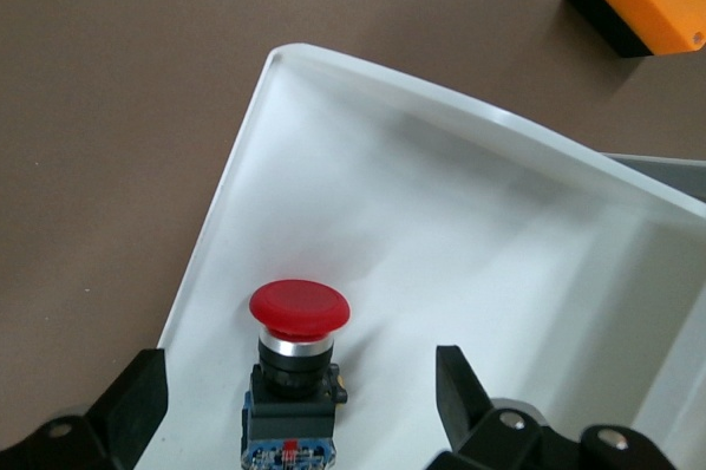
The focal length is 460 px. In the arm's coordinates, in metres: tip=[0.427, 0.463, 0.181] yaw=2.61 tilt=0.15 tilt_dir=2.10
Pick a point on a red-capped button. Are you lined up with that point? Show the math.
Red-capped button: at (300, 309)
Going straight down, the gripper lands at: (300, 354)
Gap right in the image ≈ 0.001 m
Gap up in the image ≈ 0.014 m
Image right, in the arm's axes = (cos(yaw), sin(yaw)) = (cos(2.61), sin(2.61)) = (-0.862, 0.507)
Image up, in the arm's axes = (-sin(yaw), cos(yaw)) = (-0.507, -0.862)
Move = gap right · image right + gap up · image up = 0.001 · (-0.862, 0.507) + 0.014 · (-0.507, -0.862) = (-0.008, -0.012) m
Target = tip + move = (0.427, 0.463) + (-0.008, -0.012) = (0.419, 0.451) m
Length of the move = √((-0.008)² + (-0.012)²) = 0.014 m
Lined up (within 0.02 m)? 0.014 < 0.02, so yes
